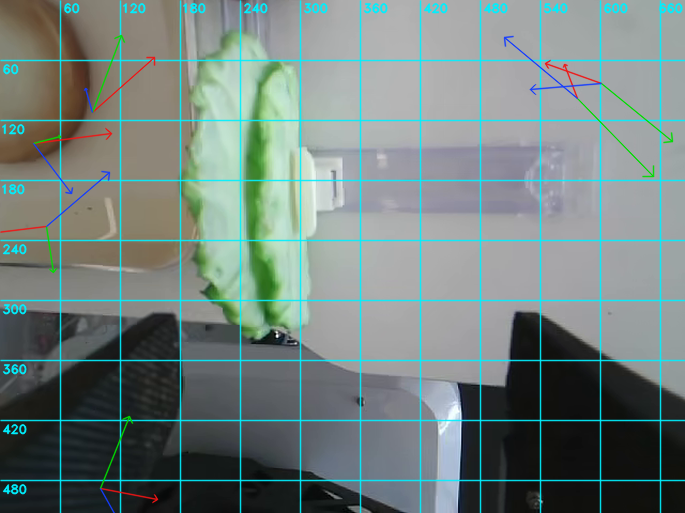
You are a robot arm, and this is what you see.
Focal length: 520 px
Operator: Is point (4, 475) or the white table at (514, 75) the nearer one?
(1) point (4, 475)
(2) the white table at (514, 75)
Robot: 1
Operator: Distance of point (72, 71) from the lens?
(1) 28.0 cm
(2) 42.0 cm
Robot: 1
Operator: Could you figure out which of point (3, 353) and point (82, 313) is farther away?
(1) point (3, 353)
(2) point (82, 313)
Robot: 1
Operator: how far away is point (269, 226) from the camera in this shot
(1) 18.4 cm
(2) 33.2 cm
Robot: 1
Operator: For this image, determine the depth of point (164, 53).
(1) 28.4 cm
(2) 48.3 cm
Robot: 1
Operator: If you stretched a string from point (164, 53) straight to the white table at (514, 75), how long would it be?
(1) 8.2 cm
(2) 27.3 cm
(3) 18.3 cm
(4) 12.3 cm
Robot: 3
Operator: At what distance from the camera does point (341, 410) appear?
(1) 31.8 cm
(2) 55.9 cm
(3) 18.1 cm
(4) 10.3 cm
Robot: 2
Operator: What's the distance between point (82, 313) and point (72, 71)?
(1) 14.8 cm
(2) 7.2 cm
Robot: 1
